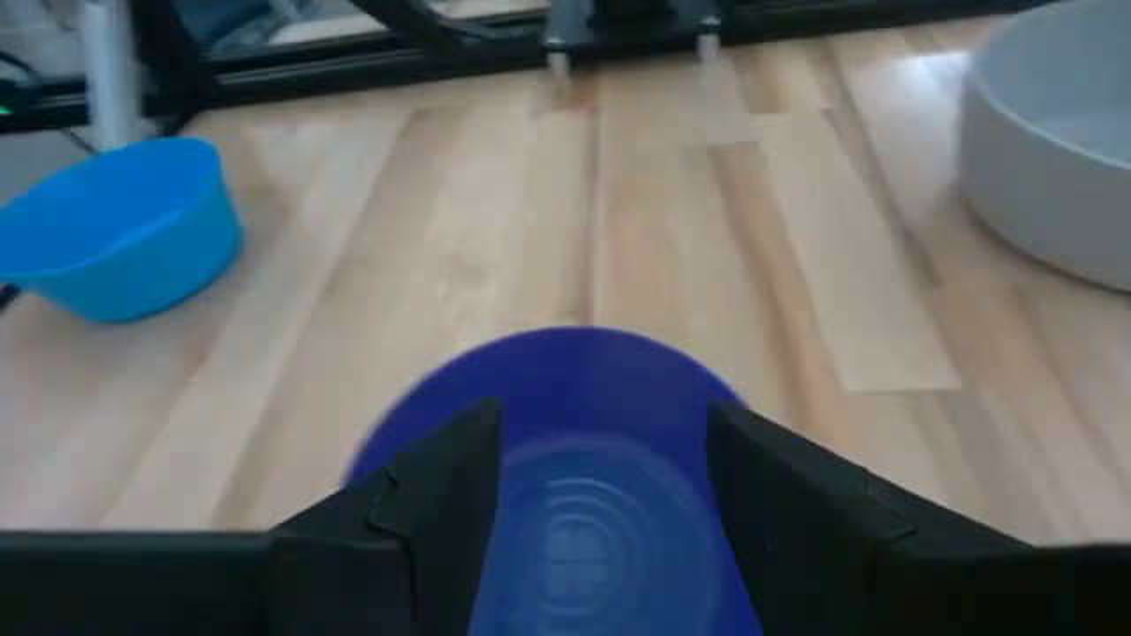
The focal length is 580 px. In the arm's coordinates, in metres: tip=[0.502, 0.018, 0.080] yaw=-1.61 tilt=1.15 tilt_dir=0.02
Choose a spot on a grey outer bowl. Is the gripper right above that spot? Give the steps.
Grey outer bowl: pixel (1047, 103)
Where the gripper would land: (639, 593)
Gap right in the image ≈ 0.220 m
Gap up in the image ≈ 0.207 m
Image right, in the arm's axes = (cos(yaw), sin(yaw)) = (cos(-1.61), sin(-1.61)) = (-0.039, -0.999)
Image up, in the arm's axes = (-sin(yaw), cos(yaw)) = (0.999, -0.039)
Move = gap right × image right + gap up × image up = 0.220 × (-0.039, -0.999) + 0.207 × (0.999, -0.039) = (0.198, -0.228) m
Goal = tip + move = (0.502, 0.018) + (0.198, -0.228) = (0.700, -0.210) m
Distance to move = √(0.198² + (-0.228)²) = 0.302 m
Lined up (within 0.02 m)? 0.302 ≥ 0.02, so no
